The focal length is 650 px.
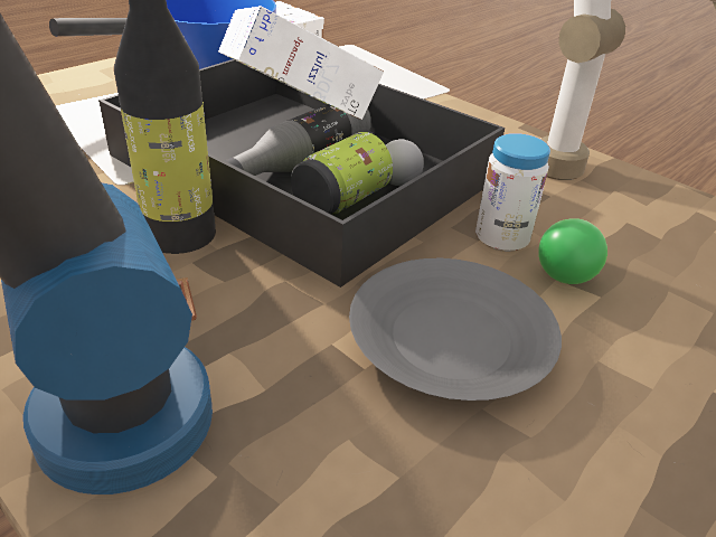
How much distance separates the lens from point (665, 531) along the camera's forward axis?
0.446 metres

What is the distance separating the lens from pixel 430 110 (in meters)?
0.842

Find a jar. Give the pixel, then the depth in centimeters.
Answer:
(342, 172), 70.0 centimeters

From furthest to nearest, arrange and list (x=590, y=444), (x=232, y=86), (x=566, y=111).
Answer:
1. (x=232, y=86)
2. (x=566, y=111)
3. (x=590, y=444)

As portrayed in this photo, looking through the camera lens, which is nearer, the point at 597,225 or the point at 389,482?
the point at 389,482

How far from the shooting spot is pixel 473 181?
0.782 metres

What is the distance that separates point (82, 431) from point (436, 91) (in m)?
0.810

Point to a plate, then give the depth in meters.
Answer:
(455, 329), 0.597 meters

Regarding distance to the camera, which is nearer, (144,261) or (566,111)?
(144,261)

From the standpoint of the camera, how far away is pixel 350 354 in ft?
1.871

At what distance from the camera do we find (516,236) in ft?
2.265

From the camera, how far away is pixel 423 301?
627mm

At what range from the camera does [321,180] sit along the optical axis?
693 millimetres

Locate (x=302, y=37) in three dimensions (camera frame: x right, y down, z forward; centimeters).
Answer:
(-5.7, -24.0, 67.0)

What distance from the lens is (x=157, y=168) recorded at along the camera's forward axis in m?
0.616

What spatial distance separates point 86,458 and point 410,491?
22.3cm

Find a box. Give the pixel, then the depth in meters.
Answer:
(301, 59), 0.677 meters

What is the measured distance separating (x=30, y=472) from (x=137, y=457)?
90 mm

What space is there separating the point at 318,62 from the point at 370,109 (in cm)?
23.2

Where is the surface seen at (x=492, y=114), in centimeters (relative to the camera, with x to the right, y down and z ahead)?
(21.0, -24.0, 100.7)

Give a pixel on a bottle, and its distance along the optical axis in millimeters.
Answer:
[299, 140], 784 millimeters
